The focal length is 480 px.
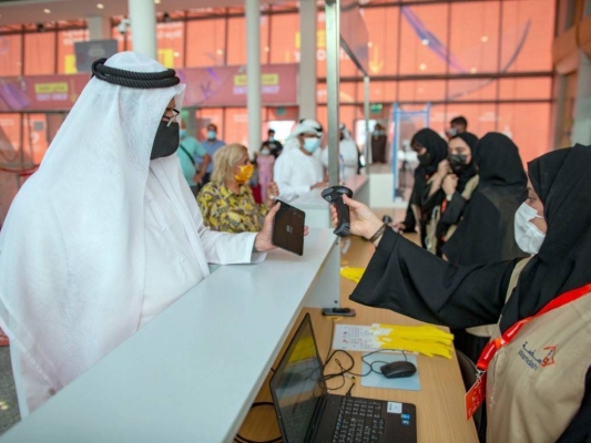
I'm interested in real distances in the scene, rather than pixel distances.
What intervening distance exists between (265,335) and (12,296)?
0.70m

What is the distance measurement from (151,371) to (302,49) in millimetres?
10031

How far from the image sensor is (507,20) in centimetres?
1279

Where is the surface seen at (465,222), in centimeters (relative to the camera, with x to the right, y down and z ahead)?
(104, 0, 298)

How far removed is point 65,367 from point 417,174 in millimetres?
3834

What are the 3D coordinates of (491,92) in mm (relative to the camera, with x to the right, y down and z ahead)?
(5258, -3463, 13042)

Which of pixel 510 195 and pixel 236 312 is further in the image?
pixel 510 195

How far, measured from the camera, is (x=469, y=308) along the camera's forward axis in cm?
155

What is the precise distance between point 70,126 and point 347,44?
7.99 ft

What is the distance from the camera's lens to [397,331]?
2.09 metres

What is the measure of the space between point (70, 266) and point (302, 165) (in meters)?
4.04

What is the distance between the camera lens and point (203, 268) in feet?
5.16

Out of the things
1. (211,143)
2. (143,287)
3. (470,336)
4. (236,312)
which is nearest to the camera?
(236,312)

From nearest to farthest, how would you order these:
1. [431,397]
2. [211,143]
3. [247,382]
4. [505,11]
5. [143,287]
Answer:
[247,382]
[143,287]
[431,397]
[211,143]
[505,11]

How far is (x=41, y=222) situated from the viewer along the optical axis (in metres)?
1.23

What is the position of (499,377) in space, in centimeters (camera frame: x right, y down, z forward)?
(51, 39, 122)

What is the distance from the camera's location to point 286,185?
16.9ft

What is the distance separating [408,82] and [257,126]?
6.50 m

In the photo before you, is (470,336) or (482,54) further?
(482,54)

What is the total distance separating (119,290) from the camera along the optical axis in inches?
50.8

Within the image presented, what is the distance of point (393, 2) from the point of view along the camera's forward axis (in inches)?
520

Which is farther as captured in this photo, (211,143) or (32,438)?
(211,143)

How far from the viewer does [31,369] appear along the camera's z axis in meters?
1.31
